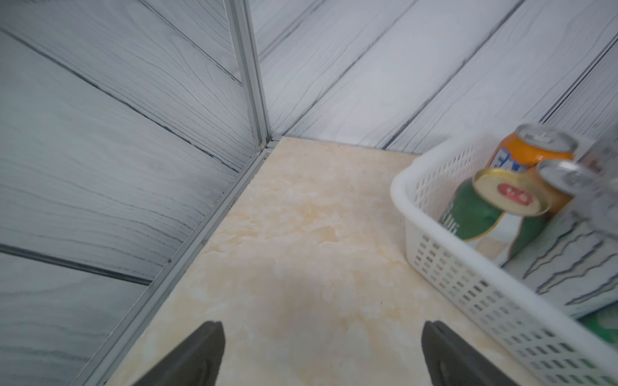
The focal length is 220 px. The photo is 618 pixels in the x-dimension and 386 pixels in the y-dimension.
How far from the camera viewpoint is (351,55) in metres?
0.368

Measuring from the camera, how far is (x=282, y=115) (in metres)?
0.470

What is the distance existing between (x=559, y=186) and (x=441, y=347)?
0.203m

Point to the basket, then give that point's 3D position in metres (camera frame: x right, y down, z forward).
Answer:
(467, 280), at (0.131, 0.064, 0.186)

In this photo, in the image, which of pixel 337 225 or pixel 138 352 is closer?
pixel 138 352

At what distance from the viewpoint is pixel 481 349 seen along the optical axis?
0.199 metres

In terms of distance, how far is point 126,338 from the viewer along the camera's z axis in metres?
0.216

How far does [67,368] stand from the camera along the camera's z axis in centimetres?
21.0

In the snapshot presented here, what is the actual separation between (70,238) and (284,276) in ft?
0.725

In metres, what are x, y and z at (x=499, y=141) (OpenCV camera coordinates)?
(0.245, -0.075, 0.287)

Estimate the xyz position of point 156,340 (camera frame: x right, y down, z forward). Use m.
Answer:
(-0.151, 0.125, 0.206)

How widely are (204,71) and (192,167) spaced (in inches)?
5.51

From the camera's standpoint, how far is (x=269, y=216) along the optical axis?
0.306 m

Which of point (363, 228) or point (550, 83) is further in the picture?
point (550, 83)

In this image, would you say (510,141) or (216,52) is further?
(216,52)

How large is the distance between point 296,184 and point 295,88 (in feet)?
0.649

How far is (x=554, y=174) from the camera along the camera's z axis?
19.3 cm

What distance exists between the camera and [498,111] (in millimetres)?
367
